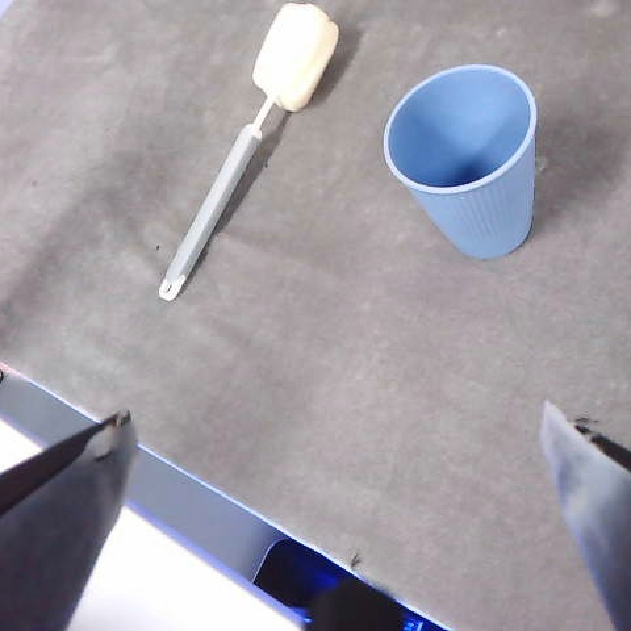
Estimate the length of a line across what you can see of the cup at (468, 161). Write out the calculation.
Physical size ≈ 7.7 cm
Edges: (387, 159), (534, 163)
Apparent size = √((534 - 387)² + (163 - 159)²) = 147 px
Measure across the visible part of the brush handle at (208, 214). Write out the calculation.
Physical size ≈ 16.7 cm
Edges: (164, 299), (255, 126)
Apparent size = √((255 - 164)² + (299 - 126)²) = 195 px
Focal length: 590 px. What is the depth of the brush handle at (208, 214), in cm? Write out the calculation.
Depth = focal length × physical size / apparent size = 590 × 16.7 / 195 = 50.5 cm
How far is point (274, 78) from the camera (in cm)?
48.5
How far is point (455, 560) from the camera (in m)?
0.346
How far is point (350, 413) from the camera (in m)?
0.403
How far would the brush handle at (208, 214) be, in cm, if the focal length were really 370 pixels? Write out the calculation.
Depth = focal length × physical size / apparent size = 370 × 16.7 / 195 = 31.7 cm
